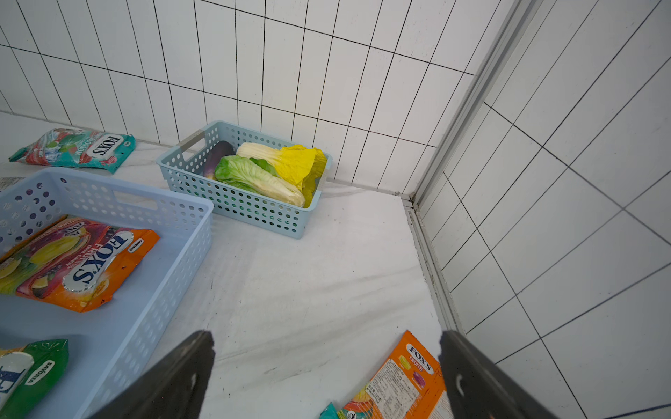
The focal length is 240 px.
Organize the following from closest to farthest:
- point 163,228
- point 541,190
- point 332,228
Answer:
point 541,190 < point 163,228 < point 332,228

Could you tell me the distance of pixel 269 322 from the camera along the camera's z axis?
0.343 meters

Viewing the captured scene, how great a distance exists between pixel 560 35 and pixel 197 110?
69.8 centimetres

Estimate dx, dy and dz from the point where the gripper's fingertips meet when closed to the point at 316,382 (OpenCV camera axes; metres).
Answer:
(-0.013, 0.159, 0.209)

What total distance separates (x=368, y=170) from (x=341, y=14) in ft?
1.074

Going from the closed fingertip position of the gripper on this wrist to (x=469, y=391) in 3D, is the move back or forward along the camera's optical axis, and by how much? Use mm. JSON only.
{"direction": "back", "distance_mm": 17}

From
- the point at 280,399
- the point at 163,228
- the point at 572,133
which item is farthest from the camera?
the point at 163,228

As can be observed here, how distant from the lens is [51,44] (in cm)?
49.6

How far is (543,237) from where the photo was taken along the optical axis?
1.093ft

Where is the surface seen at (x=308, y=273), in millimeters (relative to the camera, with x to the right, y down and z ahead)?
(-32, 105, 415)

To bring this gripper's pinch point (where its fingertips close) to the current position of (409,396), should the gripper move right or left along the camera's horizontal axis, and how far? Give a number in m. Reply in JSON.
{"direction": "right", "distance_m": 0.107}

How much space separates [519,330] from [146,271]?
0.562 meters

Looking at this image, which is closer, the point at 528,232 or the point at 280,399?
the point at 280,399

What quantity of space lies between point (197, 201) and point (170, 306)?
142 millimetres

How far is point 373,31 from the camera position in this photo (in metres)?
0.451

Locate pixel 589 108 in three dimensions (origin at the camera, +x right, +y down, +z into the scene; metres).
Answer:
(0.336, -0.121, 0.299)

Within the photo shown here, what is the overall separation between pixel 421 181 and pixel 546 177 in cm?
31.5

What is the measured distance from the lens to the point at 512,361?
1.157 ft

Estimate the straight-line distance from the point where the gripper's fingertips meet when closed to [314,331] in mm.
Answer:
280

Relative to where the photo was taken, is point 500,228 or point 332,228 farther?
point 332,228

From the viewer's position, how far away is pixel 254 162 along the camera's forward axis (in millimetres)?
481

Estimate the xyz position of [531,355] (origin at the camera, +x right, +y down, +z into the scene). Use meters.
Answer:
(0.287, 0.190, 0.327)

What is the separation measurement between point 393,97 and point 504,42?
20.6cm

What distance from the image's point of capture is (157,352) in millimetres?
287

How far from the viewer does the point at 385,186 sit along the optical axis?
67.1 cm

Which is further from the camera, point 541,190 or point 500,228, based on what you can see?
point 500,228

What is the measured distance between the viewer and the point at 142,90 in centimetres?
54.9
